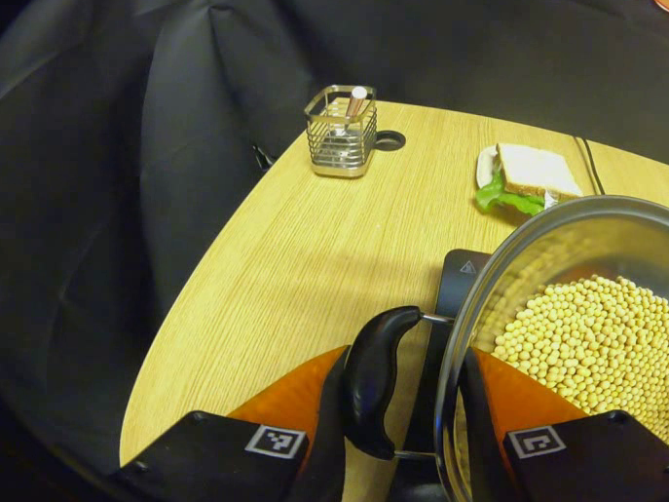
Estimate how far from the lens the spot at pixel 180,345 is.
[1] 33 in [2] 57 in [3] 19 in [4] 11 in
[4] 11 in

depth check: the spot at pixel 557,24 beyond the spot at pixel 400,3?
[1] No [2] Yes
[1] No

How far away does the spot at pixel 409,5 sit from the point where this was shot?
[1] 14 in [2] 28 in [3] 7 in [4] 3 in
[1] 14 in

camera to the spot at pixel 478,389 distance pls
[1] 2 in [2] 4 in
[2] 4 in

Could you check if the spot at pixel 199,105 is closer to the camera than 30 in?
[1] No [2] Yes
[2] Yes

